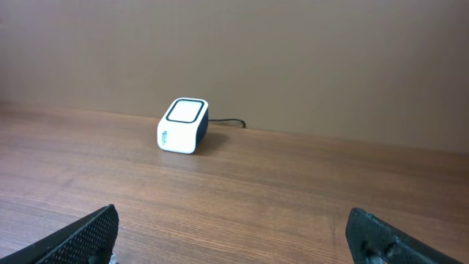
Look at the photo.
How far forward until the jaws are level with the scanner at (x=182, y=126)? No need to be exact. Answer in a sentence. To be level with the scanner at (x=182, y=126), the gripper must still advance 38 cm.
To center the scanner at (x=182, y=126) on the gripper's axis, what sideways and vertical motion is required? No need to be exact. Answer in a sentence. In the gripper's frame, pointing the fingers straight at the scanner at (x=182, y=126) calls for a shift of 11 cm left and 13 cm down.
